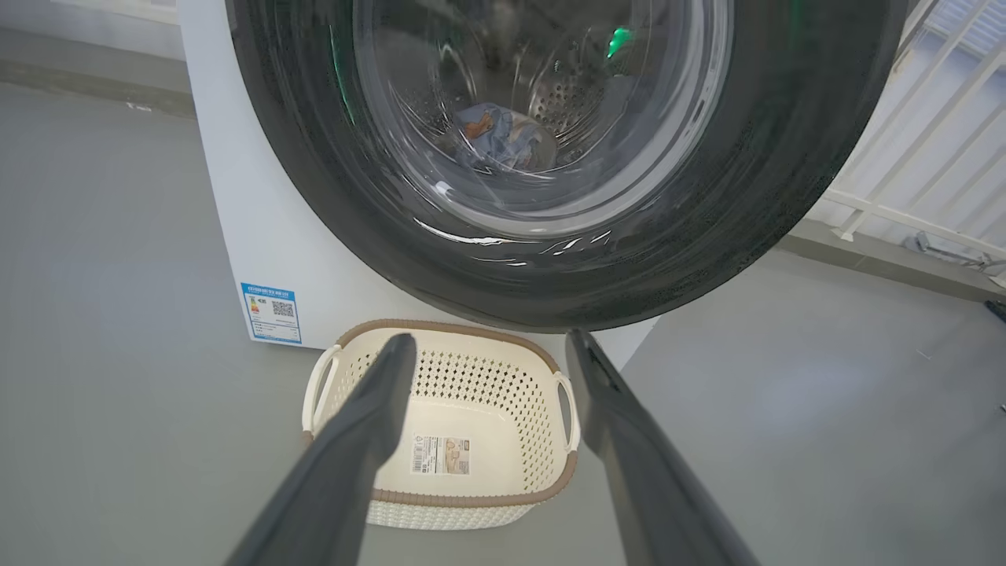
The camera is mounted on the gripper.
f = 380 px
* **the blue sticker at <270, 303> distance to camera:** 491 mm
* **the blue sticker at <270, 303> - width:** 68 mm
